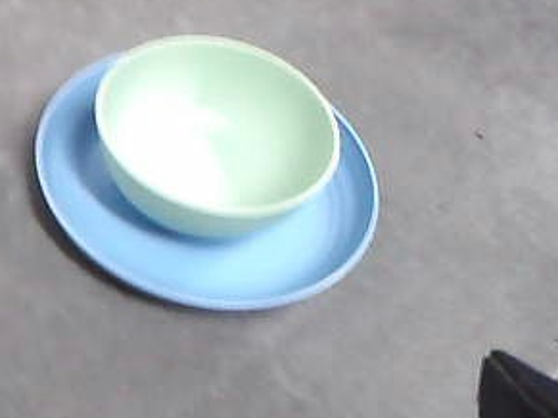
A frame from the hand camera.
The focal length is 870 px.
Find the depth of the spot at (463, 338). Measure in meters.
0.496 m
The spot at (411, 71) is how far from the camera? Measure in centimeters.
63.7 cm
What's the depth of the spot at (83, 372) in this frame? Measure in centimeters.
41.8 cm
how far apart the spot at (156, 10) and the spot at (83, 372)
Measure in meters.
0.296 m
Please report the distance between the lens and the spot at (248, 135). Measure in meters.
0.538 m
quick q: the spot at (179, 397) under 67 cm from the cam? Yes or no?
yes
